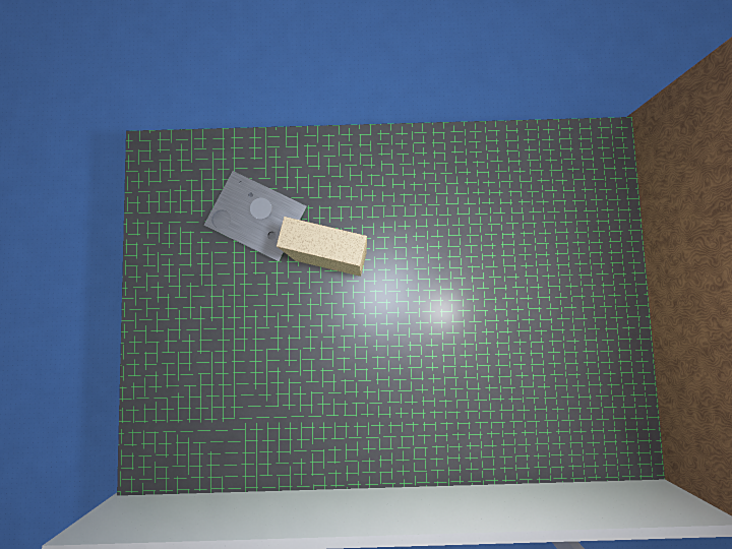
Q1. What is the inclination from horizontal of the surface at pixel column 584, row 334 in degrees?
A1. 0

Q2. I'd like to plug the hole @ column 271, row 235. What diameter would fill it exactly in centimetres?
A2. 2

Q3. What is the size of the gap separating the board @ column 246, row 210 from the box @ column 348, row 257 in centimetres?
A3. 2

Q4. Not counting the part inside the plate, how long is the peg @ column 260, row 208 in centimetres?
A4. 1

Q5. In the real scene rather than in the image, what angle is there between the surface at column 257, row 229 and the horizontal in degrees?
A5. 0

